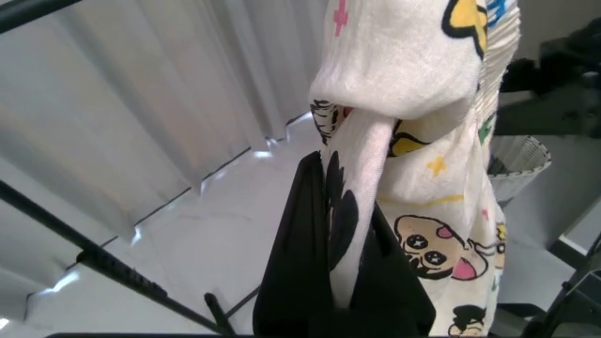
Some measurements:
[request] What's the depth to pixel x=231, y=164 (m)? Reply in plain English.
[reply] It's 1.66m away.
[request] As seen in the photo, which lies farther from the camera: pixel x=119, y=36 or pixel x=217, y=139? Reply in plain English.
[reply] The more distant is pixel x=217, y=139.
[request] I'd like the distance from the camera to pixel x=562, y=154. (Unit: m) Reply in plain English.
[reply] About 1.31m from the camera.
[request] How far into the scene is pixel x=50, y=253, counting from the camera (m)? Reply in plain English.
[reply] Looks like 1.33m.
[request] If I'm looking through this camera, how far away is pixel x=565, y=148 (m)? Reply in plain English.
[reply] Pixel x=565, y=148 sits about 1.33m away.
